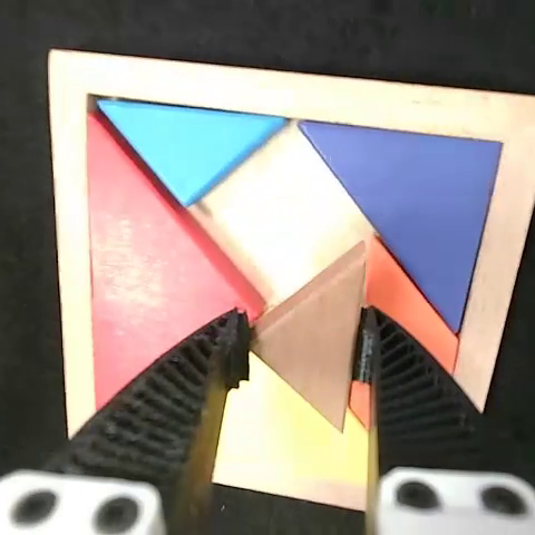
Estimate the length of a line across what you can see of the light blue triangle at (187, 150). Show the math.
True size ≈ 2.5 cm
Endpoints: (182, 204), (192, 109)
Size in the image = √((192 - 182)² + (204 - 109)²) = 96 px
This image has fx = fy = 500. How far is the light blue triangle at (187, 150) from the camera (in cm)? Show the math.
Distance = focal length · true size / size in the image = 500 · 2.5 / 96 = 13.0 cm
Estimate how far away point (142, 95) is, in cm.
13.6
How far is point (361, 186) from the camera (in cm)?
13.2
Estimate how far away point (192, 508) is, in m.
0.09
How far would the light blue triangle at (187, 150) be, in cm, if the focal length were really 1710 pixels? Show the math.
Distance = focal length · true size / size in the image = 1710 · 2.5 / 96 = 44.5 cm
